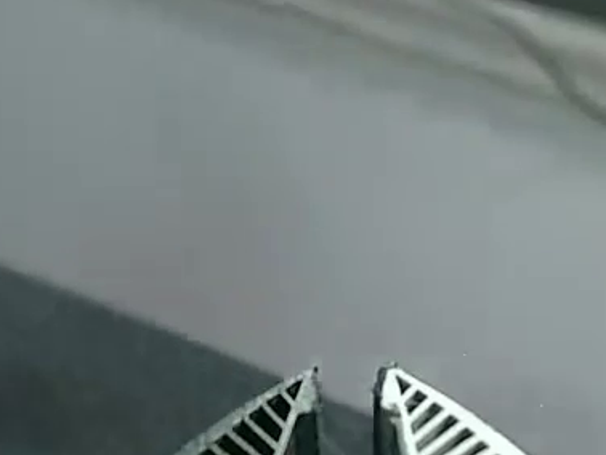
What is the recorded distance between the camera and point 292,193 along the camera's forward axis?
377mm

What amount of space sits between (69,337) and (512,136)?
29.6 centimetres

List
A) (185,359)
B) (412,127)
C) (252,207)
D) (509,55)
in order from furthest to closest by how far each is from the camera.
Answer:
(185,359), (252,207), (412,127), (509,55)

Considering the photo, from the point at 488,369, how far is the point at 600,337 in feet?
0.21

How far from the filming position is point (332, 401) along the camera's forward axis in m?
0.44

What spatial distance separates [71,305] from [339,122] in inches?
9.34

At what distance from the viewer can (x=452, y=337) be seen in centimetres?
38.5

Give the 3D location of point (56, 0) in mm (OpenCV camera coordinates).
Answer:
(-119, -110, 374)

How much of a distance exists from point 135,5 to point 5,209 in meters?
0.17

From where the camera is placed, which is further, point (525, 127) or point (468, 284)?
point (468, 284)

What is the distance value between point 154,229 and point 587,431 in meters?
0.27

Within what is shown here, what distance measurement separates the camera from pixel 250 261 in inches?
16.22

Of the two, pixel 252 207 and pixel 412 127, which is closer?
pixel 412 127

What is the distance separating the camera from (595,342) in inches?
13.95

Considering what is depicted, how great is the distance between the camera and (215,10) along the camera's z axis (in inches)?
13.53

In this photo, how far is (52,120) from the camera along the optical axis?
414mm

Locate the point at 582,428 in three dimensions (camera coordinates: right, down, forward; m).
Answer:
(0.154, 0.111, 0.384)

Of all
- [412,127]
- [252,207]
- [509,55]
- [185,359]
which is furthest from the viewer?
[185,359]

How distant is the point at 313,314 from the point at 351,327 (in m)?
0.02

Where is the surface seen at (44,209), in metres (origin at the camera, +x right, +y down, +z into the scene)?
(-0.154, -0.010, 0.452)

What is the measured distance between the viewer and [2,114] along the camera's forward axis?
1.396ft

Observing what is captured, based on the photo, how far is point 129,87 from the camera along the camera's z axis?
38.4 centimetres

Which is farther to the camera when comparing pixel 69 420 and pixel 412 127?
pixel 69 420
